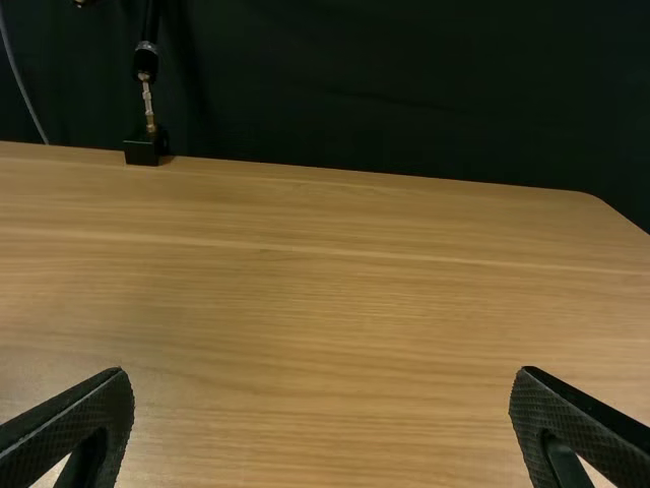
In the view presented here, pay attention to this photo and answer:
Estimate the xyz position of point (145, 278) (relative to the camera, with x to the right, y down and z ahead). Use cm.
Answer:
(-15.8, 2.9, 35.9)

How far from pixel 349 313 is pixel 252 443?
0.139m

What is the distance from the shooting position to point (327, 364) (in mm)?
294

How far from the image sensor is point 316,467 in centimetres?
22.9

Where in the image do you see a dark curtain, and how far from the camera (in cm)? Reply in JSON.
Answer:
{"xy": [406, 92], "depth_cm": 63.4}

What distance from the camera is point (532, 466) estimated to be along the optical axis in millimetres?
84

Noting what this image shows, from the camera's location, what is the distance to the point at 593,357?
1.065ft

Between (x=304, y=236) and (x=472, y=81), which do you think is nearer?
(x=304, y=236)

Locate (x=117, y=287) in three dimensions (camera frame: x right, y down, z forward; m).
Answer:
(-0.177, 0.036, 0.344)

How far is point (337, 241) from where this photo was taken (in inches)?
17.28

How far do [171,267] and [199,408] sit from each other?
0.521ft

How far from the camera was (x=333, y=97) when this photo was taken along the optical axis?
646mm

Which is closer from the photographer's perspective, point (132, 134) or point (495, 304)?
point (495, 304)

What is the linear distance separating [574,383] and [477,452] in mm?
113

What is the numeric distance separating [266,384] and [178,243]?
200 millimetres

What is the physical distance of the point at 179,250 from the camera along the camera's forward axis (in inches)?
15.70

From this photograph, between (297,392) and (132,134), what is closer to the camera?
(297,392)

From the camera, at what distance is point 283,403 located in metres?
0.263
